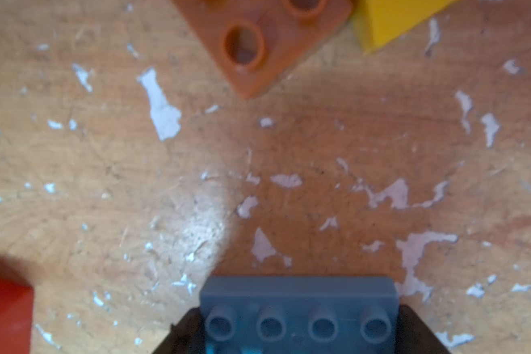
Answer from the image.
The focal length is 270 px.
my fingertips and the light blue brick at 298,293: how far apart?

0.7 in.

